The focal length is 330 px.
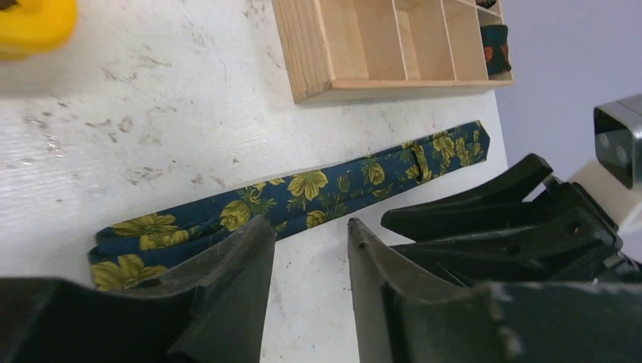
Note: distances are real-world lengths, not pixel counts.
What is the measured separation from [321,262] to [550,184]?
0.19 m

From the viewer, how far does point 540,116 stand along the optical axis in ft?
2.02

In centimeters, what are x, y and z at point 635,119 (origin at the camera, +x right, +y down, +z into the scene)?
(16.9, -3.5, 17.4)

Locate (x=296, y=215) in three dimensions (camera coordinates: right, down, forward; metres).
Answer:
(-0.019, 0.025, 0.272)

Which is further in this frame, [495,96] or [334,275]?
[495,96]

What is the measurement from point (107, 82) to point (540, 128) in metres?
0.70

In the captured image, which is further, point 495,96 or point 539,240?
point 495,96

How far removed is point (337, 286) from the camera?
0.31 metres

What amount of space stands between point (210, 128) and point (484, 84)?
39.7 centimetres

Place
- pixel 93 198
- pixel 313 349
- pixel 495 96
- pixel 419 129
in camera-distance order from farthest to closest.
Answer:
pixel 495 96 > pixel 419 129 > pixel 313 349 > pixel 93 198

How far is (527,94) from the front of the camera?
0.62 metres

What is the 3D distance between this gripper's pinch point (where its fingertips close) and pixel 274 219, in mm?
112

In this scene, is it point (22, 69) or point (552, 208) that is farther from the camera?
point (552, 208)

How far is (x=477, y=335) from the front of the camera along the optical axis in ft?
0.10

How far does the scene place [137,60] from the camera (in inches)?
8.28

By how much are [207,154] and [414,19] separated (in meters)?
0.33

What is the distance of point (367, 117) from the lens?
36.1cm

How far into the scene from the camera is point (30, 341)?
3.1 cm

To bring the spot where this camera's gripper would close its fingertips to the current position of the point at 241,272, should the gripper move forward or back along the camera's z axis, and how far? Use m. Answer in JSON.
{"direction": "back", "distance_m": 0.059}

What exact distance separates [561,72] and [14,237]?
0.76 meters

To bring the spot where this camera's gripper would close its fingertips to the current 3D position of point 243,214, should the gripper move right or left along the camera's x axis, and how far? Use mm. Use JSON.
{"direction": "left", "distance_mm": 50}

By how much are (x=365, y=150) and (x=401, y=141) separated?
0.07 metres

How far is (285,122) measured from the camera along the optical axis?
28.6cm

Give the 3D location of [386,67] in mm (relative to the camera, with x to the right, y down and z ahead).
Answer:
(71, -124, 343)

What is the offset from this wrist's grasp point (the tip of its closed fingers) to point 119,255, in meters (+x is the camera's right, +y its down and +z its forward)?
(-0.101, 0.020, 0.023)

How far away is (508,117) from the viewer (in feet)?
2.15

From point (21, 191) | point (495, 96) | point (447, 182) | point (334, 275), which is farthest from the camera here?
point (495, 96)
